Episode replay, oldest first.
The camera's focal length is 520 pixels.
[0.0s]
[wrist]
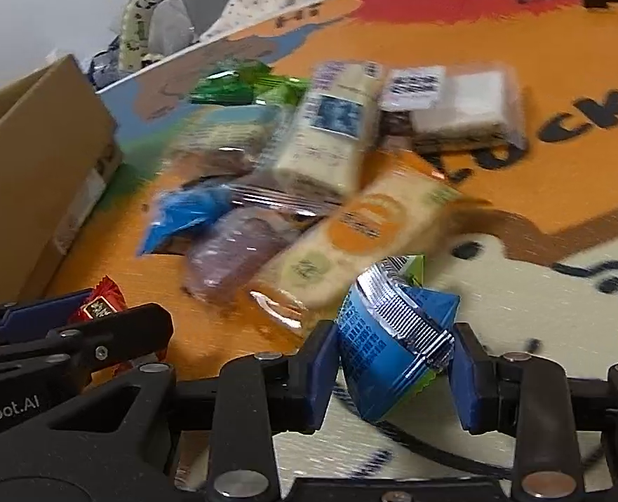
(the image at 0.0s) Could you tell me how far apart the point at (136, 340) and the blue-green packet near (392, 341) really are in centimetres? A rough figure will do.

10 centimeters

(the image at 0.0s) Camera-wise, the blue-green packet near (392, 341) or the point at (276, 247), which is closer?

the blue-green packet near (392, 341)

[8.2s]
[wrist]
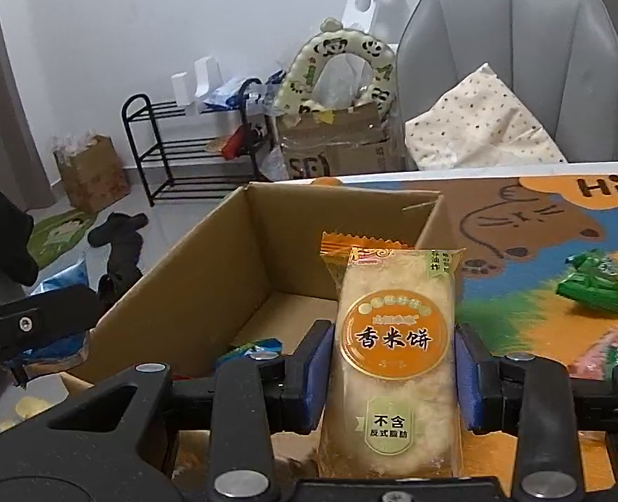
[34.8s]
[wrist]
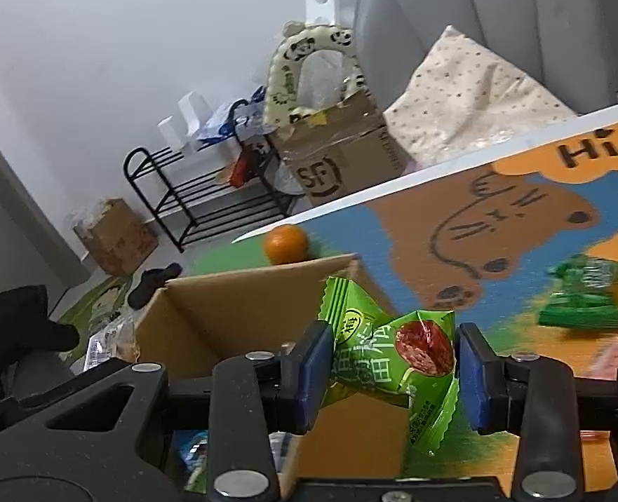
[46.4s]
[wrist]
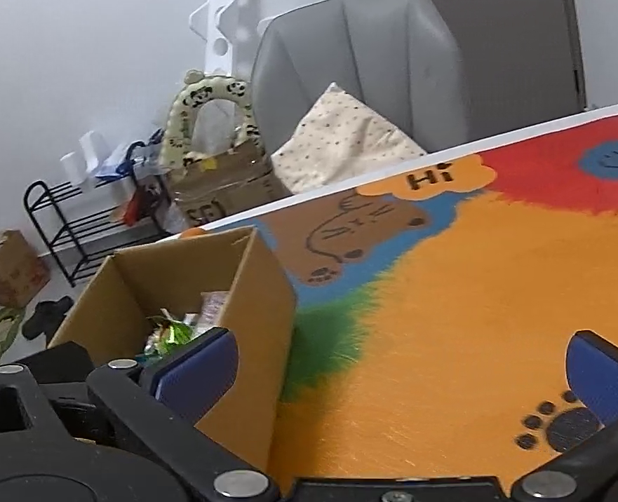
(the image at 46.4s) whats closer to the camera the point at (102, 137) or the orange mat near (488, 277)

the orange mat near (488, 277)

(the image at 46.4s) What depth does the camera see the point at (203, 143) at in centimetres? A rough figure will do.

182 centimeters

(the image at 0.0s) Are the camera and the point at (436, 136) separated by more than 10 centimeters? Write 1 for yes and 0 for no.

1

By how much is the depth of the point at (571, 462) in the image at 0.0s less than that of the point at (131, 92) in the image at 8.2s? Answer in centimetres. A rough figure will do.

224 centimeters

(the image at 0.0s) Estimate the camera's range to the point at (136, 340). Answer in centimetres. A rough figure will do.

18 centimeters

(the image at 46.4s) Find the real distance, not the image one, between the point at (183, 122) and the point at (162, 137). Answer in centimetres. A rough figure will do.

15 centimeters

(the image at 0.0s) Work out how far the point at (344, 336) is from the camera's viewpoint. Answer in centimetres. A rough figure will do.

14 centimeters

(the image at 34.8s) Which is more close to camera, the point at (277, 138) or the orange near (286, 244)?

the orange near (286, 244)

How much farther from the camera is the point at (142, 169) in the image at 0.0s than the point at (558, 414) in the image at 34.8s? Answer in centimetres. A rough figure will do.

31 centimeters

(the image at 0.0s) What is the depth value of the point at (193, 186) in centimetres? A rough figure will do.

28 centimeters

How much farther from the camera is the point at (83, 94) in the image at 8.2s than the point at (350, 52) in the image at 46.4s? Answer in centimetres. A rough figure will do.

132 centimeters

